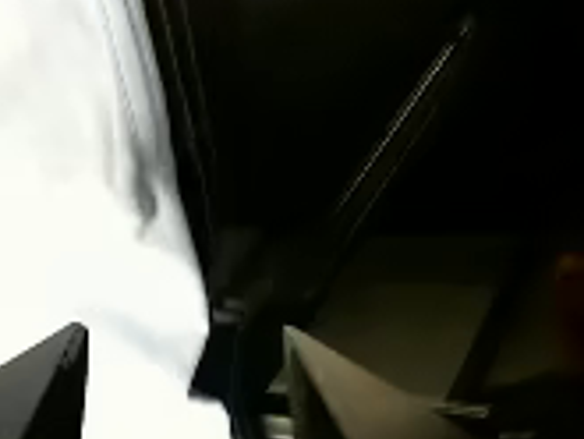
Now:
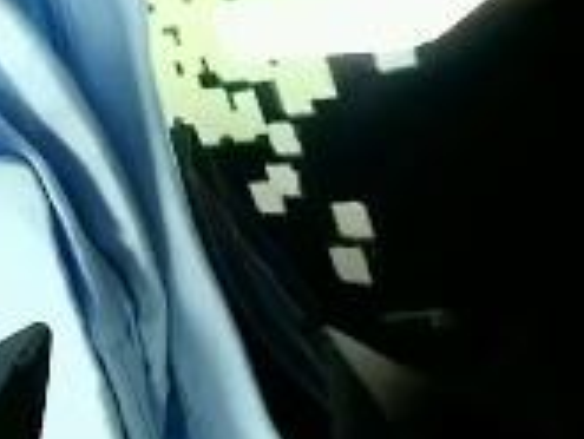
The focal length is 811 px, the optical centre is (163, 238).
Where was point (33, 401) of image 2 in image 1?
on the gripper
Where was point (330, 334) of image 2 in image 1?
on the gripper
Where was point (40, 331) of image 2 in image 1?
on the gripper
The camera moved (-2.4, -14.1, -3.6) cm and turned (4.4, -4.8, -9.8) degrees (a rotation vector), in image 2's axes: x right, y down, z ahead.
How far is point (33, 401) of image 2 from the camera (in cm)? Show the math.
Same point in image 1: it moves with the camera, so can't triangulate
Depth by eye ≈ 18.1 cm
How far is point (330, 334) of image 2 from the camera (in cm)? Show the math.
Same point in image 1: it moves with the camera, so can't triangulate
Depth by eye ≈ 19.2 cm
